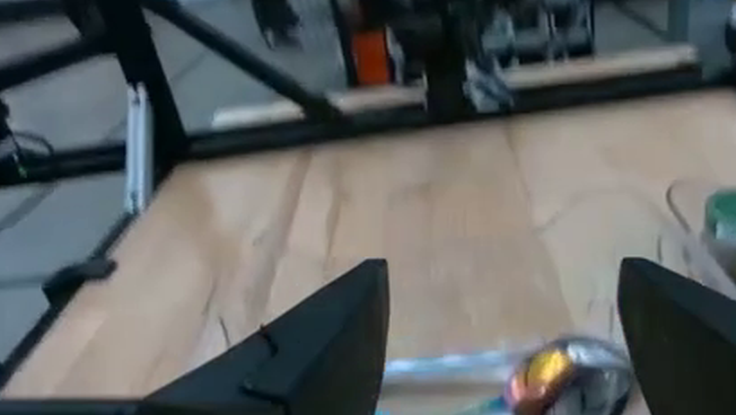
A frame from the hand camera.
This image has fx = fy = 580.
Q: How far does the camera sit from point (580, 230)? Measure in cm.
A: 49.0
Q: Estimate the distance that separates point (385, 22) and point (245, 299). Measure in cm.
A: 27.6
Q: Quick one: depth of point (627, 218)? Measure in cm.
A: 49.1
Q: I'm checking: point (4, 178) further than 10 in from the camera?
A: yes
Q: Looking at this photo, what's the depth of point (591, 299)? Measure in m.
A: 0.417
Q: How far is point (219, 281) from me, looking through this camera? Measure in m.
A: 0.538
